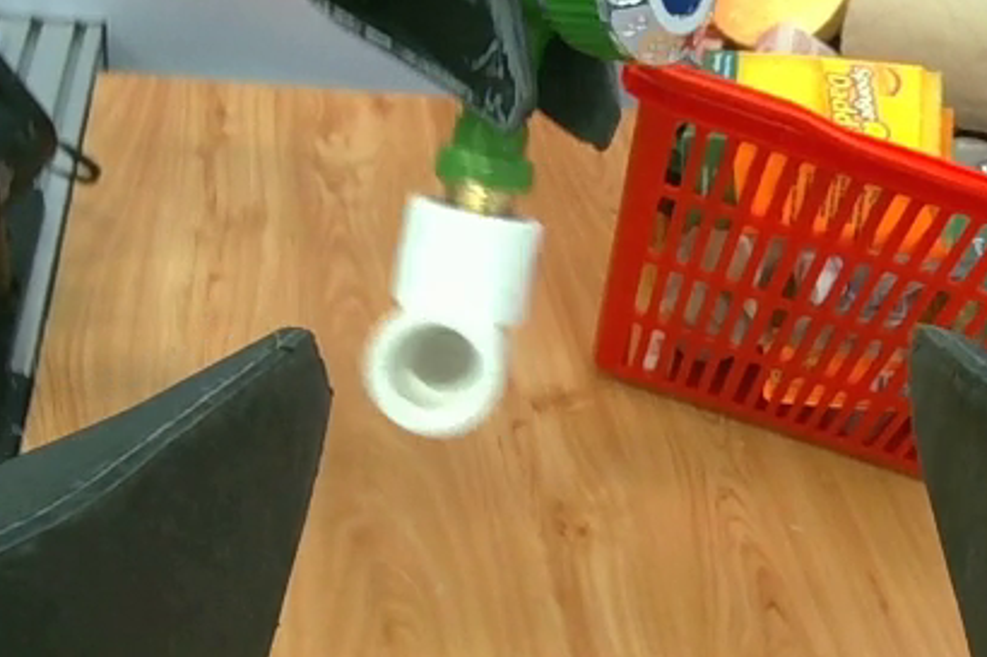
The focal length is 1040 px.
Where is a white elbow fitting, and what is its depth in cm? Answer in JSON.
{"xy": [436, 362], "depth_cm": 28.3}
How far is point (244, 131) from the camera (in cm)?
74.4
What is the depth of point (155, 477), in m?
0.100
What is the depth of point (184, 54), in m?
0.831
